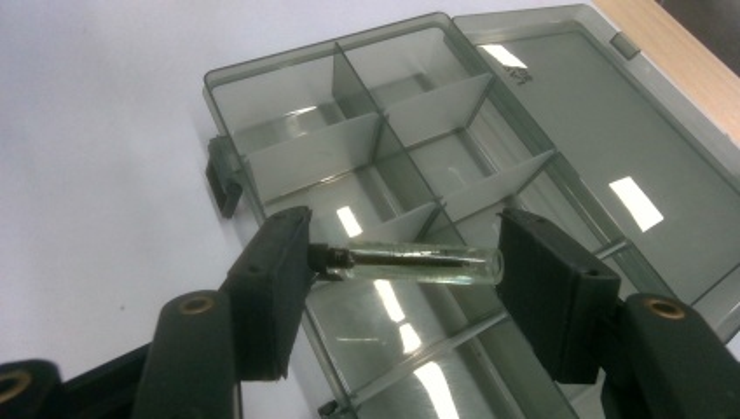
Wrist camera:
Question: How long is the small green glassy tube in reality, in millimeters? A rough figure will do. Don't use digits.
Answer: forty-three millimetres

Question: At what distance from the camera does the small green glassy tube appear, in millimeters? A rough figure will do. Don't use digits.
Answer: eighty-four millimetres

